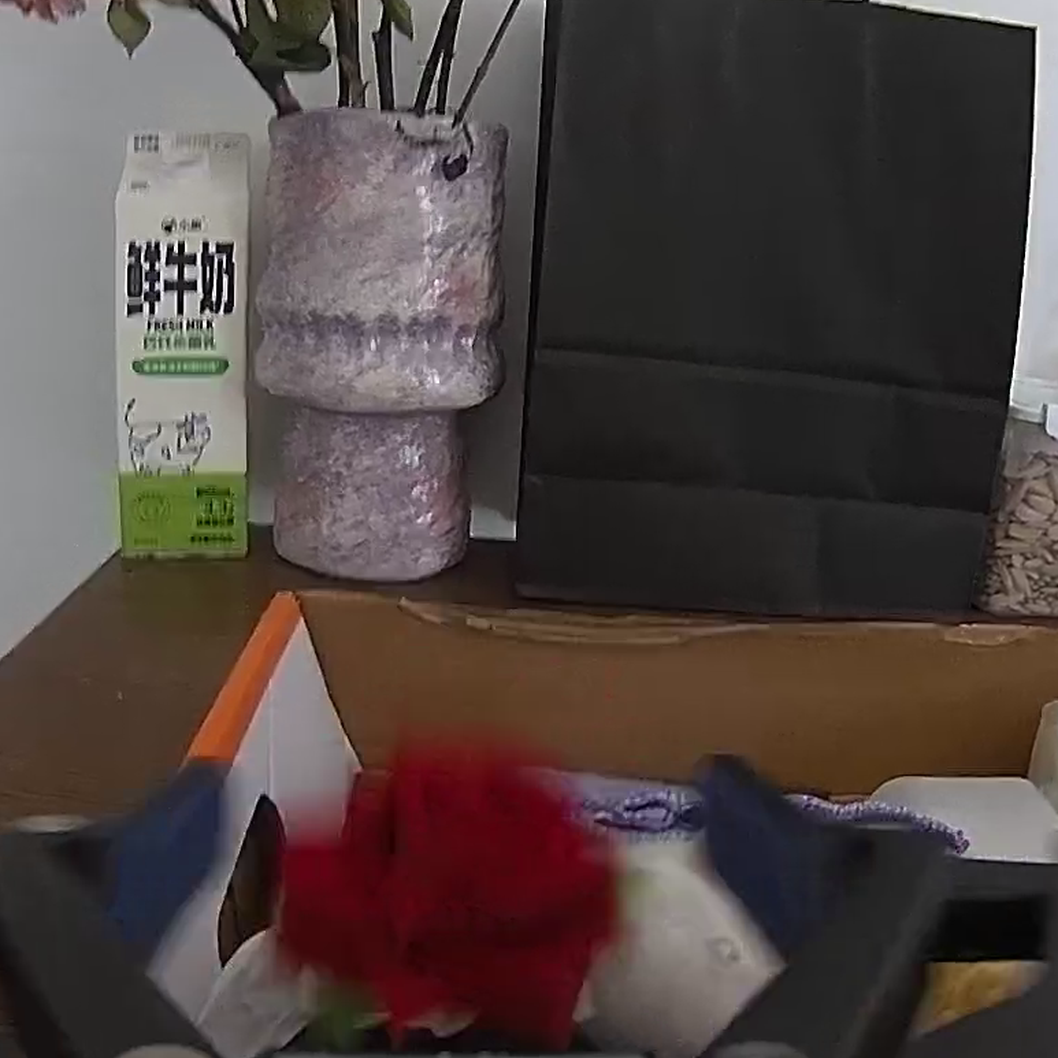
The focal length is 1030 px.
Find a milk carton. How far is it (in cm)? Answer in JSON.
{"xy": [181, 201], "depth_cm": 51.0}
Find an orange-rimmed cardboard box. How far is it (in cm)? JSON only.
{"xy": [834, 708], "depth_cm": 33.7}
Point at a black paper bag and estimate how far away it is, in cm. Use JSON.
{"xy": [782, 201], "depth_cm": 48.2}
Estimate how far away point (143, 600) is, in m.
0.506
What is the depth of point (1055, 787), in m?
0.289
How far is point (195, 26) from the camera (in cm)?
57.0
